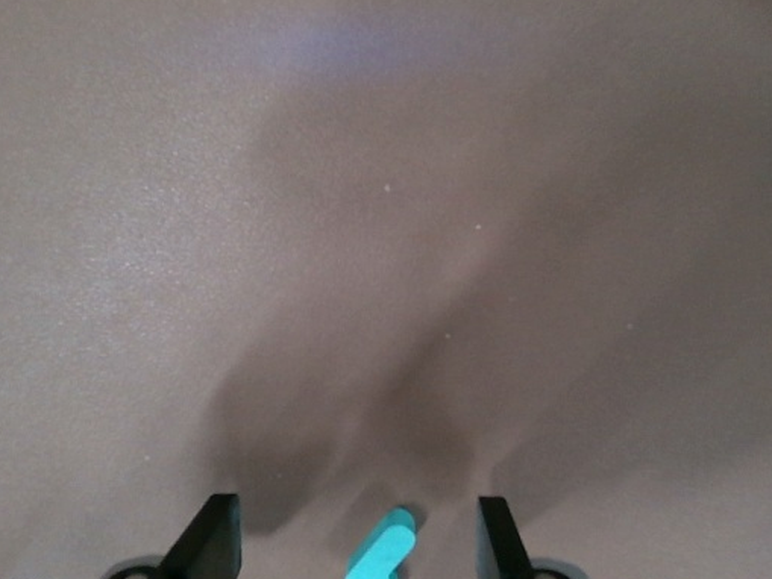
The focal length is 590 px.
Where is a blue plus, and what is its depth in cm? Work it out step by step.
Location: (372, 569)
Endpoints: (357, 550), (401, 562)
Size in pixels = √((401 − 357)² + (562 − 550)²) = 46 px
Actual size ≈ 1.2 cm
Distance from the camera = focal length × actual size / size in pixels = 590 × 1.2 / 46 = 15.4 cm
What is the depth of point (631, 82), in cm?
13.5
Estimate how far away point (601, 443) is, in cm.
15.7
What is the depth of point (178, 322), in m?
0.147
